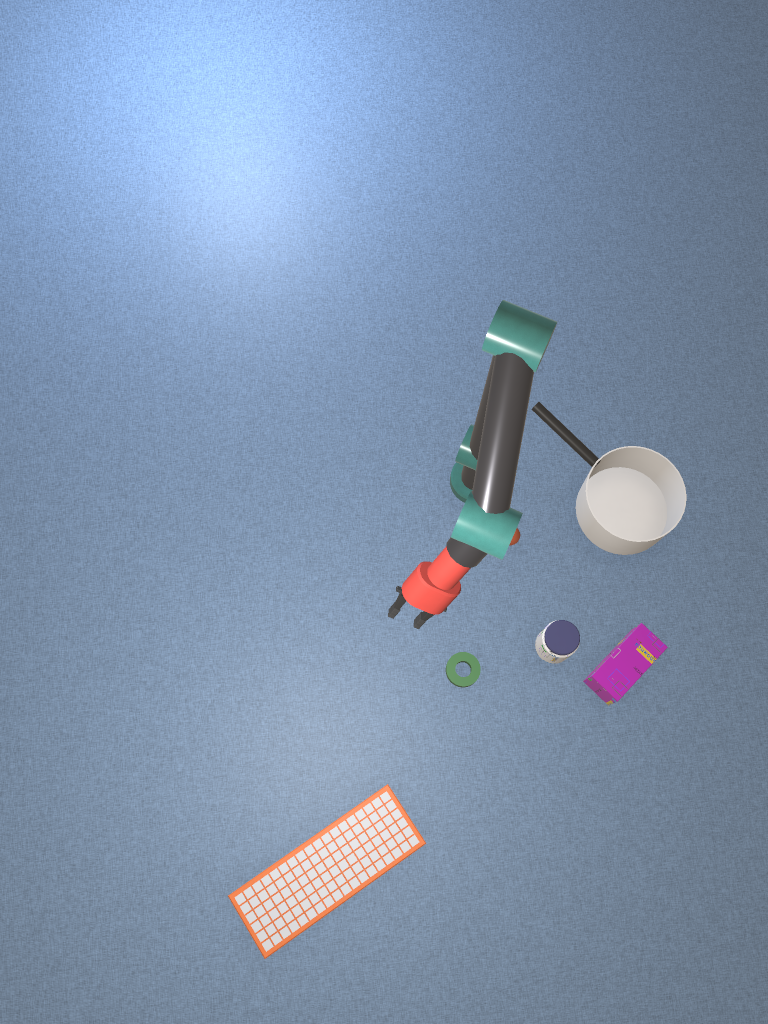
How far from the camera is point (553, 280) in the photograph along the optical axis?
219.5 centimetres

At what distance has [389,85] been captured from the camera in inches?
92.25

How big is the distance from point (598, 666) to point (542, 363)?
2.206 feet

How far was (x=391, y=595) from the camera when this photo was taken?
6.501 feet

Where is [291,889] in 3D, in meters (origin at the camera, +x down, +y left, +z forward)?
(0.700, 0.172, 1.805)

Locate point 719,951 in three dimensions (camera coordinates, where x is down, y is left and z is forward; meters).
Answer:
(0.811, -0.619, 1.795)

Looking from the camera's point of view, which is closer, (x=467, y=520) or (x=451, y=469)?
(x=467, y=520)

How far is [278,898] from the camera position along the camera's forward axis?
179.7 centimetres

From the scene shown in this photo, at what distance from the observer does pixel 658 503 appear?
2040 mm

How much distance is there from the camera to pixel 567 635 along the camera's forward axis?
6.073ft

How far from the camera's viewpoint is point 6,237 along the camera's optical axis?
221.2 centimetres

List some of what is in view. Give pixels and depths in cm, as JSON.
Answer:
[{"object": "box", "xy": [625, 664], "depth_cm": 186.4}, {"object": "jar", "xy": [557, 641], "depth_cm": 184.8}]

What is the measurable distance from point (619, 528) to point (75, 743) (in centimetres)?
117.4

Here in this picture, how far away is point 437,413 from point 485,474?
0.678 meters

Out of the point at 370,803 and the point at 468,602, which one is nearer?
the point at 370,803

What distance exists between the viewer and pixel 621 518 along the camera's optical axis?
2.030 m

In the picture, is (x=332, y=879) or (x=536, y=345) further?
(x=332, y=879)

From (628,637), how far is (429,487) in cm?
50.7
